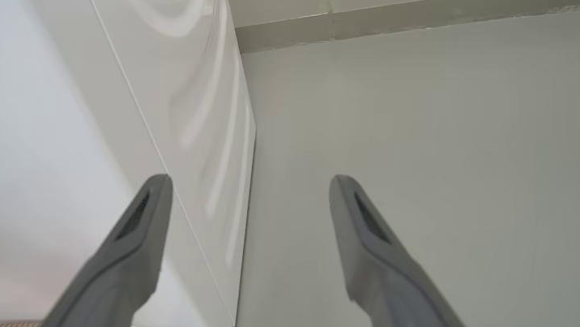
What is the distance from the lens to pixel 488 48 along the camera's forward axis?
86.7cm

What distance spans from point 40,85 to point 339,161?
1.794 ft

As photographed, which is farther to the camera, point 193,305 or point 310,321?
point 310,321

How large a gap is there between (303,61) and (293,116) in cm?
20.8

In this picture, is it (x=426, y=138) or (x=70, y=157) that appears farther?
(x=426, y=138)

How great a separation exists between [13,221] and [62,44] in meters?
0.165

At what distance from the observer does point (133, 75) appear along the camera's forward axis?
0.258m

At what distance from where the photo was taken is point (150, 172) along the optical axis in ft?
0.920

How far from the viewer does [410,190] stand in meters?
0.632

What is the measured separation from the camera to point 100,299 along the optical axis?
0.206 feet

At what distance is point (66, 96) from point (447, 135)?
635 millimetres

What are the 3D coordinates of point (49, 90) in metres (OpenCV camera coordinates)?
(-0.128, -0.038, 0.193)

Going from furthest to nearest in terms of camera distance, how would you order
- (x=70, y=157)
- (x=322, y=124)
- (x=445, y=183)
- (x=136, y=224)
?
(x=322, y=124)
(x=445, y=183)
(x=70, y=157)
(x=136, y=224)

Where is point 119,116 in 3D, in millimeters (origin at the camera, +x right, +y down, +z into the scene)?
(-109, -30, 240)

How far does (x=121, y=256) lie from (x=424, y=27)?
1012mm

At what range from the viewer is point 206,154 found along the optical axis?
1.397ft

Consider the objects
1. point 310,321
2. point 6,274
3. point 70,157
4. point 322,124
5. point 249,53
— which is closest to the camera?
point 70,157

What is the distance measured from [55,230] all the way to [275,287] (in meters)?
0.323

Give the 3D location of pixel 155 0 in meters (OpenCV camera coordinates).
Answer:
(-0.110, -0.135, 0.304)

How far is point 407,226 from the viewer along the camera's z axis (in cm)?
58.7

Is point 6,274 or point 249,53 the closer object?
point 6,274

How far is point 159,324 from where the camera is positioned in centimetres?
38.9

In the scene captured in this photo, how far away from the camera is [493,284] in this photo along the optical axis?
51.5 centimetres
